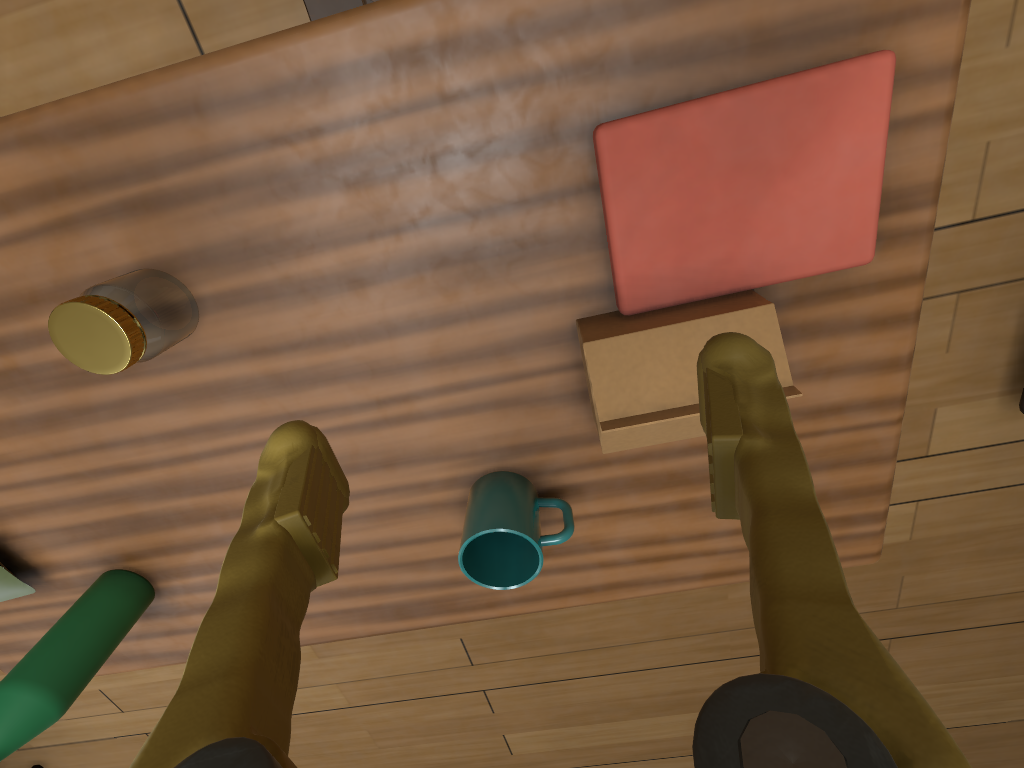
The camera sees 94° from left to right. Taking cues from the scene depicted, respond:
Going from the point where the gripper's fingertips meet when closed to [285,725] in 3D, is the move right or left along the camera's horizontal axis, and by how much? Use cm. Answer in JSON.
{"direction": "left", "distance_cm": 3.6}

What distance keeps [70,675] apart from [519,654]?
113.7cm

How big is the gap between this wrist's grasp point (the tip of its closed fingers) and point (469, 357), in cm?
35.7

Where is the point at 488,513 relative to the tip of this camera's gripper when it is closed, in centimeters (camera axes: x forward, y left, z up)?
(35.3, 2.3, -12.1)

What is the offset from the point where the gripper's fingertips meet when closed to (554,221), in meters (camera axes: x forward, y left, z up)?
(0.290, -0.038, 0.154)

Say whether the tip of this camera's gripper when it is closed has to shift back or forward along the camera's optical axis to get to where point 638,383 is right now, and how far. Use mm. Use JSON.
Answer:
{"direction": "forward", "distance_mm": 271}

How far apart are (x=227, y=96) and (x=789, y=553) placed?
48.5 cm

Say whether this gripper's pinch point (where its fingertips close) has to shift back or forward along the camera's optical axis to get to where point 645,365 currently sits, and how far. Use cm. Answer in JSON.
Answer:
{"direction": "forward", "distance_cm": 27.1}

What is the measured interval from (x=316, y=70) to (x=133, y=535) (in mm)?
591

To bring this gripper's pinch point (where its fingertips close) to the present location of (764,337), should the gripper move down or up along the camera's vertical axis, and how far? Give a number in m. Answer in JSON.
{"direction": "up", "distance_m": 0.048}

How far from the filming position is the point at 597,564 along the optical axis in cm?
62.1

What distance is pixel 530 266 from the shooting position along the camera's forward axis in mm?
444

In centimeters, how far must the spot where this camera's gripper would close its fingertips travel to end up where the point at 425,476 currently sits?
44.6

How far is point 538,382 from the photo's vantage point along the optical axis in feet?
1.640

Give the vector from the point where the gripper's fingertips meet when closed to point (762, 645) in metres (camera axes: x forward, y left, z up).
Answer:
(-0.072, -0.033, -0.024)

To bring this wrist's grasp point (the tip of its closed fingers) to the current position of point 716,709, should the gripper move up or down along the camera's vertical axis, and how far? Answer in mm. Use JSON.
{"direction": "down", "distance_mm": 24}

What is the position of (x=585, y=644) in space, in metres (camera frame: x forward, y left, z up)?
(1.402, -0.214, -0.757)

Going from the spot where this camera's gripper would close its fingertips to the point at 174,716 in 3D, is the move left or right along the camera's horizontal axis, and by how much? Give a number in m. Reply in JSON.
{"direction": "left", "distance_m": 0.047}

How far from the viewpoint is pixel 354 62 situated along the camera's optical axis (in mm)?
373

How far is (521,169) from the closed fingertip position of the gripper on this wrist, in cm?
33.2
